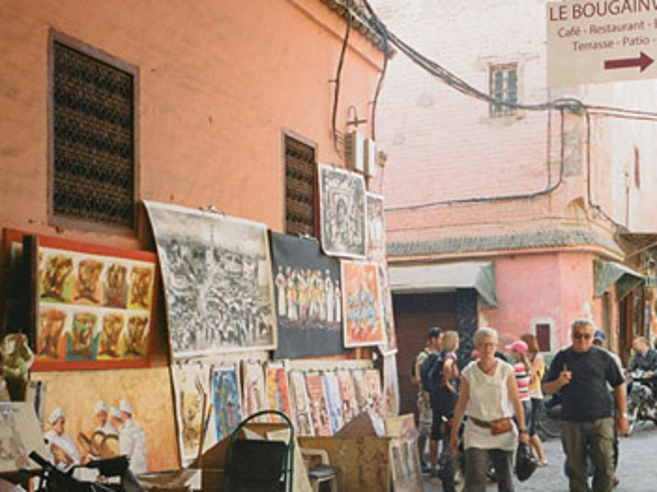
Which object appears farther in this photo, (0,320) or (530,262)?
(530,262)

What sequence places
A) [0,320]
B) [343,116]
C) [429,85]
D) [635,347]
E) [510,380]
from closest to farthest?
[0,320] → [510,380] → [343,116] → [635,347] → [429,85]

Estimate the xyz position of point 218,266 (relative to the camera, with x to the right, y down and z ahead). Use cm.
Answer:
(-102, 21, 905)

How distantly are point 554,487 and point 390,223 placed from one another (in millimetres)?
11593

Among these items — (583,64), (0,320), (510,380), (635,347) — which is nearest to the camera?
(0,320)

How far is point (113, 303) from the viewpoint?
25.2 feet

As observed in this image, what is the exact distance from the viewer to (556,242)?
19.4 metres

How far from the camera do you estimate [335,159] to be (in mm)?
11870

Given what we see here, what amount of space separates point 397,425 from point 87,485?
5.44 metres

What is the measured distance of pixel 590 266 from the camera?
2038 cm

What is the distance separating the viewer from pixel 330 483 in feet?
31.5

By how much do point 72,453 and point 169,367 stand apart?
4.85 ft

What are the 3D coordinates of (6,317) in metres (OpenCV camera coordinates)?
(-2.19, 0.51, 6.81)

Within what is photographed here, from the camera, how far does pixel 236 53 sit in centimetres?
992

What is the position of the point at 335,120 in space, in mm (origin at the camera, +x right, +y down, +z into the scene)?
(132, -1589, 11936)

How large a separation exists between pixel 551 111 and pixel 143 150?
524 inches

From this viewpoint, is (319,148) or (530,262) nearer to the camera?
(319,148)

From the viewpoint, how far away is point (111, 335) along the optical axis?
7.65 m

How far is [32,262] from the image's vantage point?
6849mm

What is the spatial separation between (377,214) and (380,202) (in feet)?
0.81

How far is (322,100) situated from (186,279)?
13.1 feet

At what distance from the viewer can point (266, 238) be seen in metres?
9.94

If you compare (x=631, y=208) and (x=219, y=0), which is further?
(x=631, y=208)
